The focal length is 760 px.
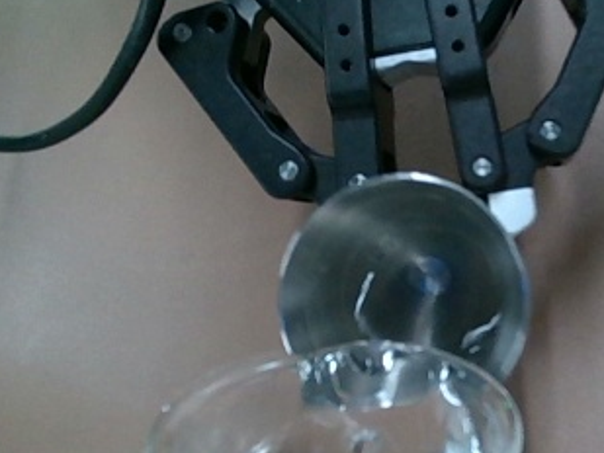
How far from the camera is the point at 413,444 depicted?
0.462 ft

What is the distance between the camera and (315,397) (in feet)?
0.486

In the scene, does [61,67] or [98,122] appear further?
[61,67]

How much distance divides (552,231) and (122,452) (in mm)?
197

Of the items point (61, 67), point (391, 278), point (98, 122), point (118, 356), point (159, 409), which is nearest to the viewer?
point (391, 278)

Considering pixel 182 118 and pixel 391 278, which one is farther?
pixel 182 118

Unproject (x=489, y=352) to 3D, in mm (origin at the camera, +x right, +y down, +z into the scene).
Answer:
(41, 28, 162)

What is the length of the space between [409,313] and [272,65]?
0.221m

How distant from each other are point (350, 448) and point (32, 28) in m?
0.401

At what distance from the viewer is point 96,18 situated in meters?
0.446

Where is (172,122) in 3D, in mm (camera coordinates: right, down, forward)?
(-61, -51, 384)

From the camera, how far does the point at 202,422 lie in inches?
5.64

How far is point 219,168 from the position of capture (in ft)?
1.171

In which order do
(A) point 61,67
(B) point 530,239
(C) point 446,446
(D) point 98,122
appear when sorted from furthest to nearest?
(A) point 61,67, (D) point 98,122, (B) point 530,239, (C) point 446,446

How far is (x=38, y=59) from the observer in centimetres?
45.8

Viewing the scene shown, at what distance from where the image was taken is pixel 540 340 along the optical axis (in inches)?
9.93

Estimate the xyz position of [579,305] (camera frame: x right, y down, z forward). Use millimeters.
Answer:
(95, 27, 249)

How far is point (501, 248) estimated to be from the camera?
152 mm

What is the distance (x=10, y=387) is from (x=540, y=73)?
0.276 m

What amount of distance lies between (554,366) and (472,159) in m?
0.106

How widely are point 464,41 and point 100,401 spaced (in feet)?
0.786

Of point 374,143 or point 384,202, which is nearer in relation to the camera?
point 384,202

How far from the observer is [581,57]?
168mm
